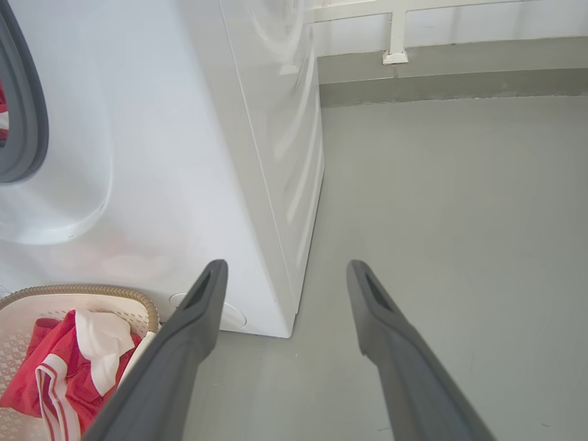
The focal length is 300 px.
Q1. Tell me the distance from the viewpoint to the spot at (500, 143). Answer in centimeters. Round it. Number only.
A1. 67

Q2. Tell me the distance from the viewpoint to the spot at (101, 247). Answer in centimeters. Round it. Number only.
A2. 32

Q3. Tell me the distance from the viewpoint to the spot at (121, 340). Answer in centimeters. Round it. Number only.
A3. 38

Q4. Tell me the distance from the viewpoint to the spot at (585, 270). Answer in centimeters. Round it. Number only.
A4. 44

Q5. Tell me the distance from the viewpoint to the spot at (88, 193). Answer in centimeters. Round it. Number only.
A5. 28

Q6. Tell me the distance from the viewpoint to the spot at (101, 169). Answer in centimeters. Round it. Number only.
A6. 24

